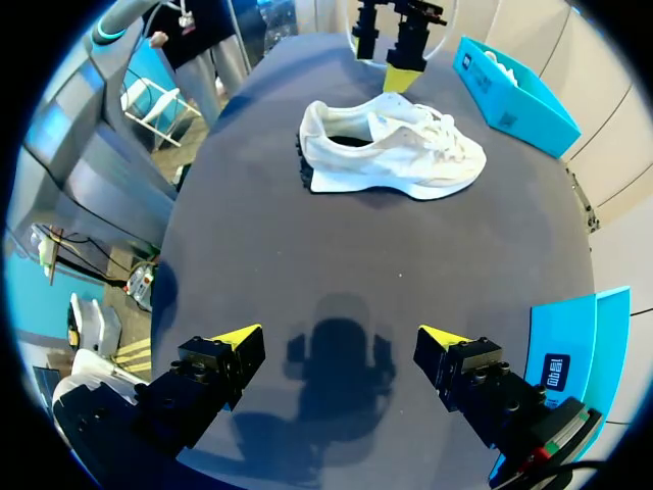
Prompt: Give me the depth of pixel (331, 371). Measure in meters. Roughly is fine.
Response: ~0.24 m

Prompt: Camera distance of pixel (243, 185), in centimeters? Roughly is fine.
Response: ~31 cm

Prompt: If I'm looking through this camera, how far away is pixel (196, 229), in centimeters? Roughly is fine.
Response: ~30 cm

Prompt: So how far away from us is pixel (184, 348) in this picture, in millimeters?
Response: ~65 mm

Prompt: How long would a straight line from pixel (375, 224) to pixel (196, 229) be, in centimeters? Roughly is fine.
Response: ~29 cm

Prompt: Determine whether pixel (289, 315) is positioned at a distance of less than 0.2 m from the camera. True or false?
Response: False

